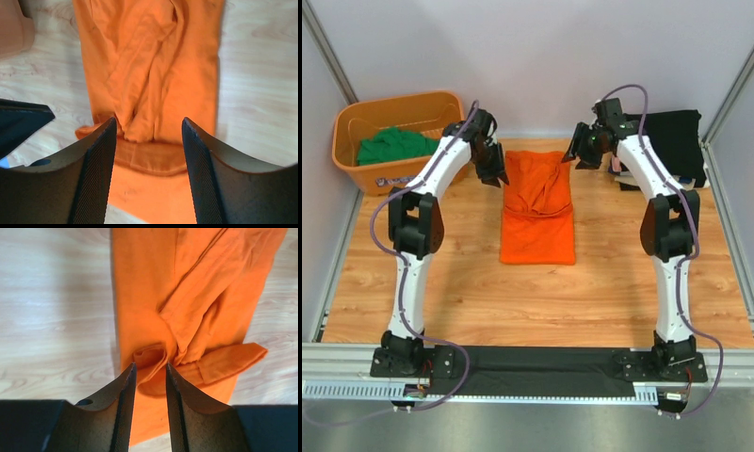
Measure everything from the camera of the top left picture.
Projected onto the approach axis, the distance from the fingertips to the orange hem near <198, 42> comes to 101 mm.
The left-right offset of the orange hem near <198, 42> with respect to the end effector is 49 mm to the right.
